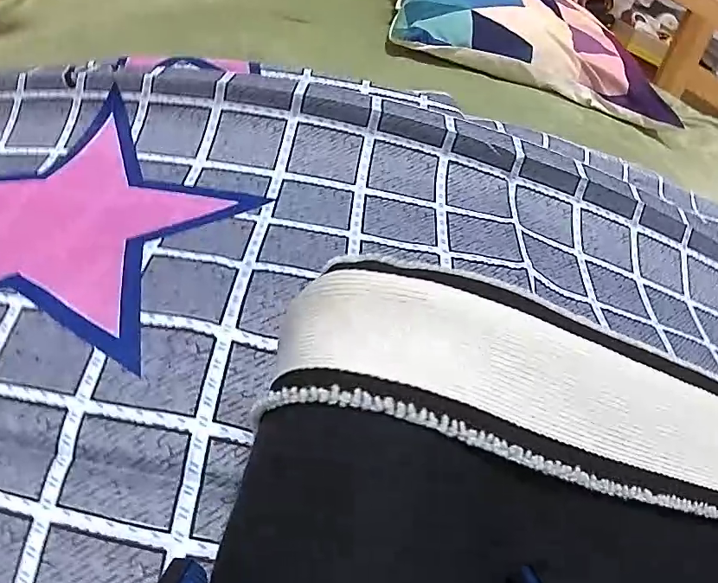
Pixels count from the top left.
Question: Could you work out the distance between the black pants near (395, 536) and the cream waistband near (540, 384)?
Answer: About 47 millimetres

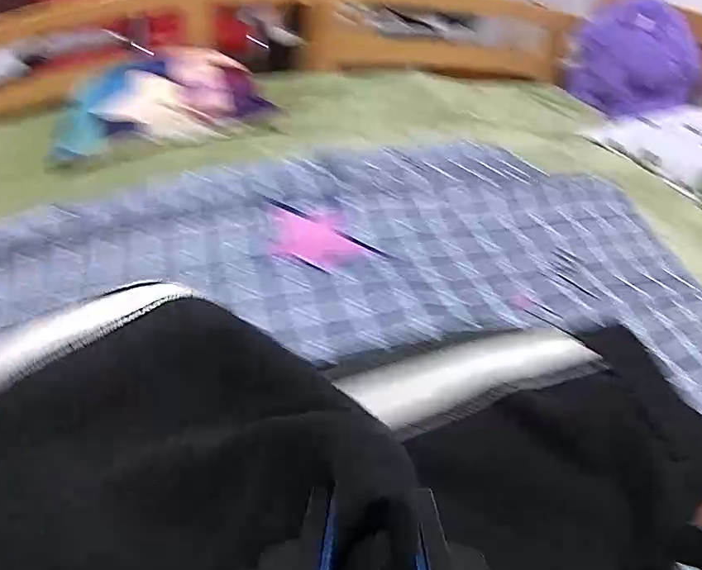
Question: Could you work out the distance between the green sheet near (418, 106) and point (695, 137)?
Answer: About 606 millimetres

